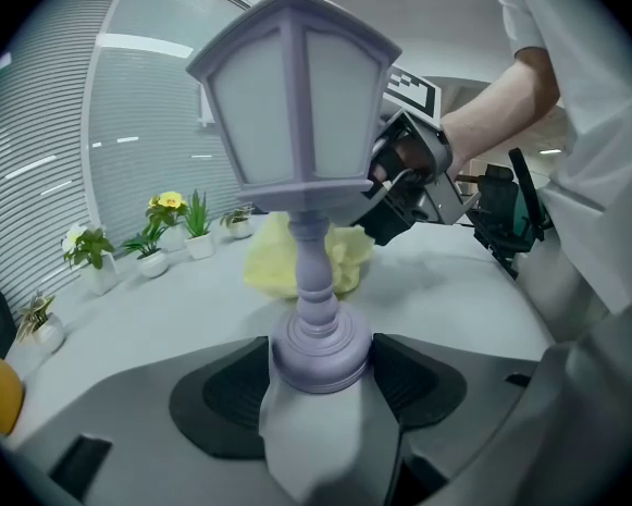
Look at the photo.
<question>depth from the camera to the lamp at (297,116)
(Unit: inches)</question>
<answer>1.4</answer>
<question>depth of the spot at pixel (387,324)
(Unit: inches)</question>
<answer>4.9</answer>
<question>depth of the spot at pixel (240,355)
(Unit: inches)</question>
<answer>2.5</answer>
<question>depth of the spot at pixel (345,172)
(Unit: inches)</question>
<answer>2.0</answer>
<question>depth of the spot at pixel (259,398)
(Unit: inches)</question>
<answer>2.7</answer>
